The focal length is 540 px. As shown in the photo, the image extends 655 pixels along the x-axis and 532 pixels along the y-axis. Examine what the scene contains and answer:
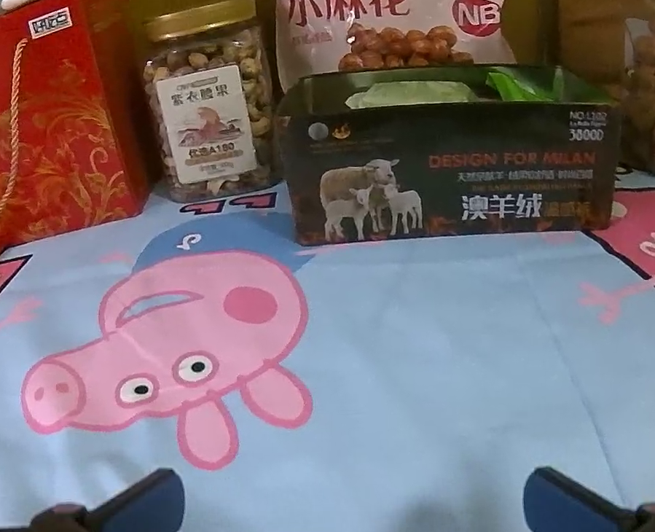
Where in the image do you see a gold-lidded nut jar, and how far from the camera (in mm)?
(208, 98), 377 mm

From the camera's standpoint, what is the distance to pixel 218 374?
0.245 metres

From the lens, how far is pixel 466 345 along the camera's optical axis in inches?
9.38

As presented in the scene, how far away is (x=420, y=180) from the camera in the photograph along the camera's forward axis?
0.996 feet

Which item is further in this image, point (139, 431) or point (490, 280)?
point (490, 280)

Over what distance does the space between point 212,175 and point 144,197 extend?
0.224 ft

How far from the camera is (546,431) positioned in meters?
0.192

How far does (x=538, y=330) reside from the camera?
0.788ft

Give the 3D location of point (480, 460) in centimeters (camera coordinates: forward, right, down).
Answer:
(18.6, 5.7, 7.1)

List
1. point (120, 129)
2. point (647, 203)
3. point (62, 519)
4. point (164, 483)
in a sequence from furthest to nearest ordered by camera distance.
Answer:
point (120, 129) > point (647, 203) > point (164, 483) > point (62, 519)

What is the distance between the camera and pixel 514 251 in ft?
0.978

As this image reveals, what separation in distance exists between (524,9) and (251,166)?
29.3 centimetres

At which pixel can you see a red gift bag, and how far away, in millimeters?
(17, 120), 359 millimeters

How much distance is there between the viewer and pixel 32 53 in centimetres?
33.4

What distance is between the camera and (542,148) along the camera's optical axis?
28.6cm

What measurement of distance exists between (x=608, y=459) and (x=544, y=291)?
0.350ft

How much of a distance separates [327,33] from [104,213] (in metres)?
0.227

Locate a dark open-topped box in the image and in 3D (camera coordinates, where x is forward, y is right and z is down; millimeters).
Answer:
(454, 167), at (298, 70, -56)

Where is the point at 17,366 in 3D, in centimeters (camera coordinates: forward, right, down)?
(26.9, -17.7, 5.1)

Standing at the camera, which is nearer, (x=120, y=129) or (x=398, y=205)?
(x=398, y=205)
